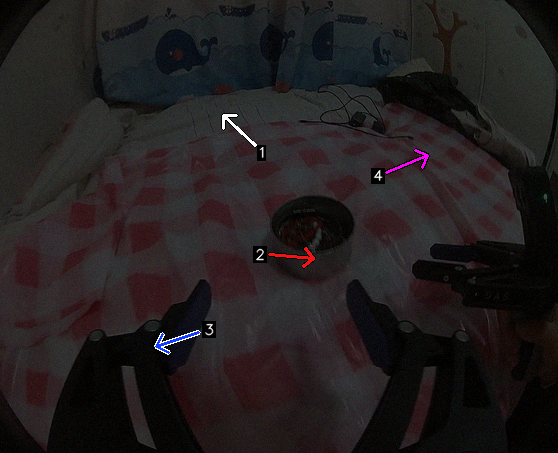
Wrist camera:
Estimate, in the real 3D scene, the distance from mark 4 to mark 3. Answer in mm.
645 mm

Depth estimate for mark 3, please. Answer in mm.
64 mm

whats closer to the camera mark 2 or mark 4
mark 2

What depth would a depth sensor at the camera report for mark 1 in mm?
641 mm

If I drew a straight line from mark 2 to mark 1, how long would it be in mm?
630 mm

